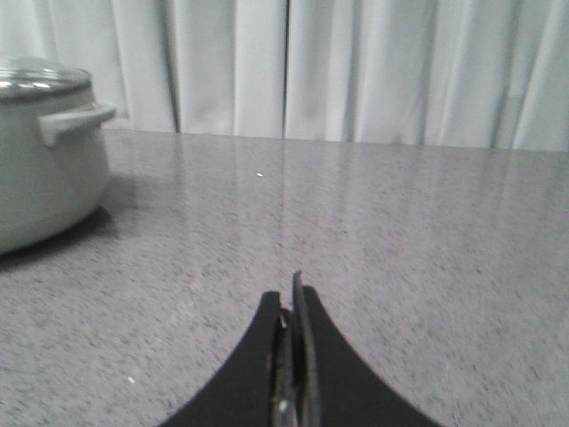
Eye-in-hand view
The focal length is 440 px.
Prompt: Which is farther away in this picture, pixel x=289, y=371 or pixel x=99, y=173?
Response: pixel x=99, y=173

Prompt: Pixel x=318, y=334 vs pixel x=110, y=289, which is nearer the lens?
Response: pixel x=318, y=334

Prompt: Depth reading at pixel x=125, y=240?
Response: approximately 16.5 inches

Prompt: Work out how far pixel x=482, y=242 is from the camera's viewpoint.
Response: approximately 16.8 inches

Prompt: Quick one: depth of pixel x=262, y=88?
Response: approximately 29.6 inches

